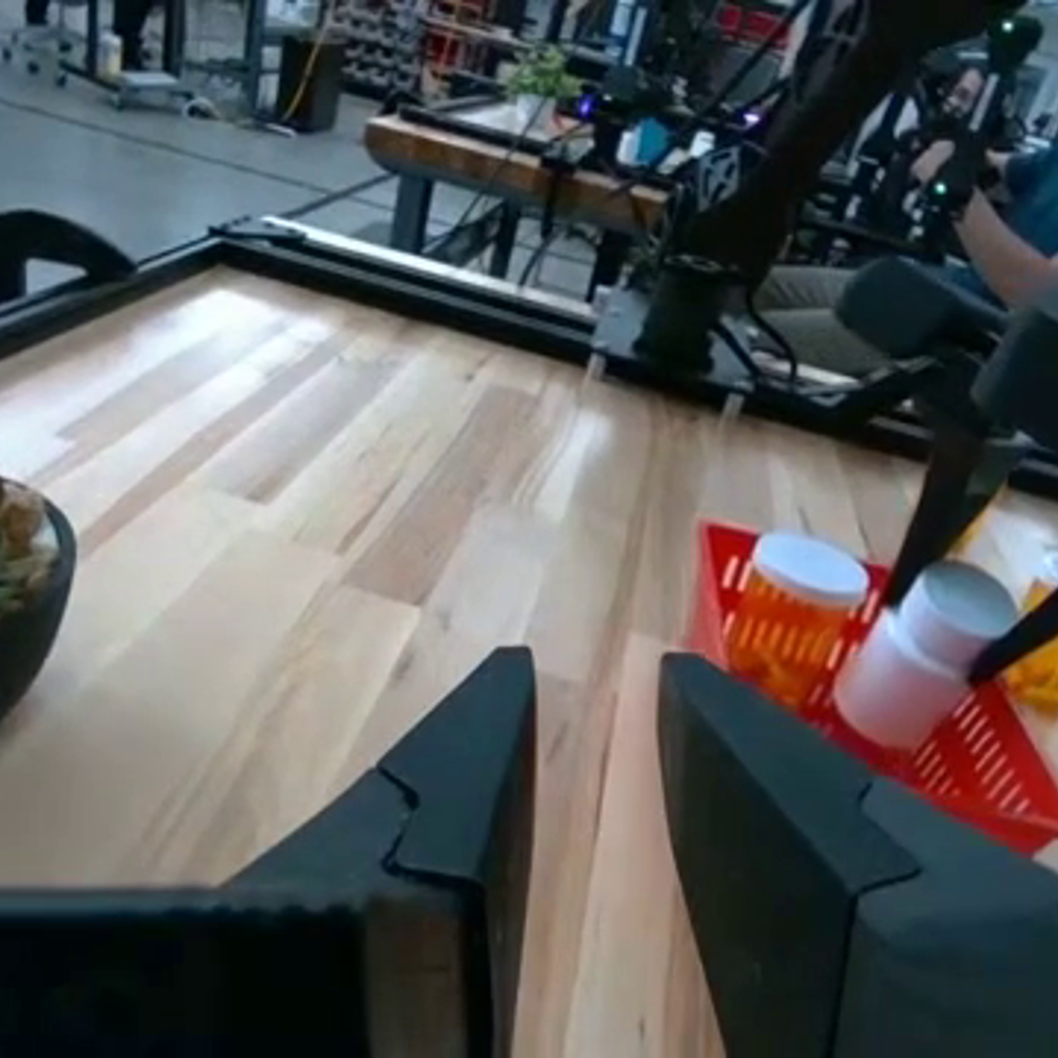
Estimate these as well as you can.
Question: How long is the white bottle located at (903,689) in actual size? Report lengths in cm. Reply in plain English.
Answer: It's 7.1 cm long.

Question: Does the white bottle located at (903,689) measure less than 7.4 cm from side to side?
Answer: Yes.

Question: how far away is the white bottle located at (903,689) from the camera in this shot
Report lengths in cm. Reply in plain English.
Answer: Depth: 33.4 cm.

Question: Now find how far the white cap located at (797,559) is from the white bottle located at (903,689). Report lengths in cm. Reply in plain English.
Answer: The distance is about 6.2 cm.

